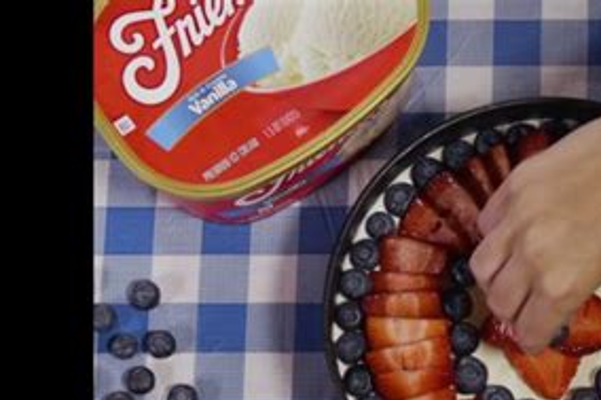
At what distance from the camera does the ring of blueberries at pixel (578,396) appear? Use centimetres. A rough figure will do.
Around 101 centimetres.
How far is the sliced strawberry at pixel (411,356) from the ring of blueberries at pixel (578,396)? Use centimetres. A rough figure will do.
Around 9 centimetres.
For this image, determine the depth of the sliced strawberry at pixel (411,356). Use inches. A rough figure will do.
Around 39 inches.
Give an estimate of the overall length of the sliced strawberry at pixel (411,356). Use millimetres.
Around 43 millimetres.
